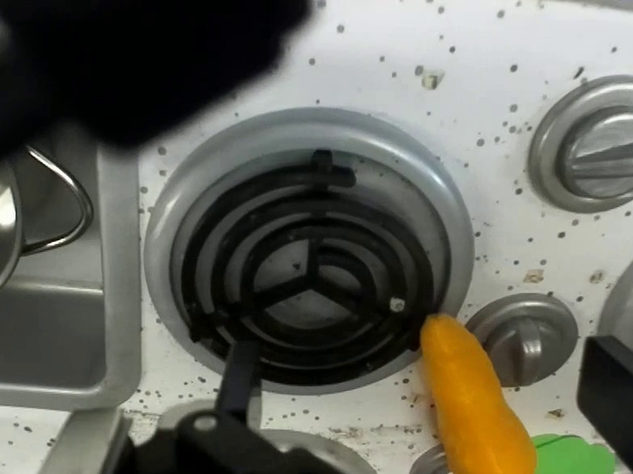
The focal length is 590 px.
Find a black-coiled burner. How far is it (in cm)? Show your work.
Pixel: (361, 243)
Opposite edges: (190, 328), (411, 230)
Size in pixels = √((411 - 190)² + (328 - 230)²) = 242 px
Real size ≈ 9.8 cm
Distance = focal length · real size / size in pixels = 590 · 9.8 / 242 = 23.9 cm
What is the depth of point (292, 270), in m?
0.242
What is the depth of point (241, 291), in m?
0.239
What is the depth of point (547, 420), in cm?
28.8
